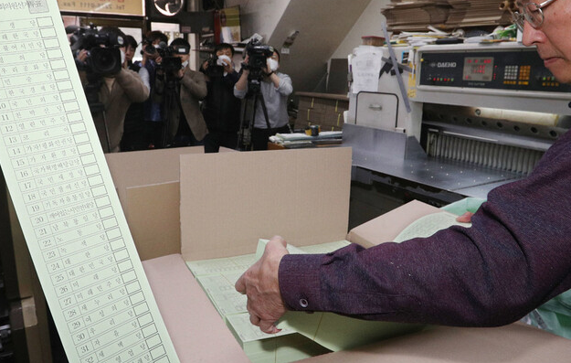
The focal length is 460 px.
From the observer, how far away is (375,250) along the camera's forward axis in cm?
66

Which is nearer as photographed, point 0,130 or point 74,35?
point 0,130

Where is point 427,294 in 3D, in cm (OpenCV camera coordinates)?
(19, 15, 61)

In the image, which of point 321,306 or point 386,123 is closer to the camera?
point 321,306

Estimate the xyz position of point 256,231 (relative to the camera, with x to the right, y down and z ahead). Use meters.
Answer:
(-0.08, 0.13, 1.19)

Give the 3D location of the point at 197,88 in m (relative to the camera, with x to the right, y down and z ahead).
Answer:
(-0.71, -0.75, 3.77)

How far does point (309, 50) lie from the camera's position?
540 cm

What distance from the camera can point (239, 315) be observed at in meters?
0.86

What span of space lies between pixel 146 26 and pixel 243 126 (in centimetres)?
383

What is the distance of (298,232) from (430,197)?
2.86ft

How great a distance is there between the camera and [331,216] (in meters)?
1.30

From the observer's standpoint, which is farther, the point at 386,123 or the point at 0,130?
the point at 386,123

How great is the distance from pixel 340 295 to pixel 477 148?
1.91m

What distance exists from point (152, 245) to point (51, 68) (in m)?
0.66

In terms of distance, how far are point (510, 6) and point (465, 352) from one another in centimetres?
155

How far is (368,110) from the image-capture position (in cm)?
264

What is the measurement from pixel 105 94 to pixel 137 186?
1.89 meters

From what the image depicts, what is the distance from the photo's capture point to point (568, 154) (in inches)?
23.7

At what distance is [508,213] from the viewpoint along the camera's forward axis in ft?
1.98

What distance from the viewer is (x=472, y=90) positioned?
2.04 metres

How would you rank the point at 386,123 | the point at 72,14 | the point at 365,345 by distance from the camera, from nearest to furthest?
the point at 365,345
the point at 386,123
the point at 72,14

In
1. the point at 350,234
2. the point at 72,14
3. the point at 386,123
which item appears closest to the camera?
the point at 350,234

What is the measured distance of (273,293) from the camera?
0.71m
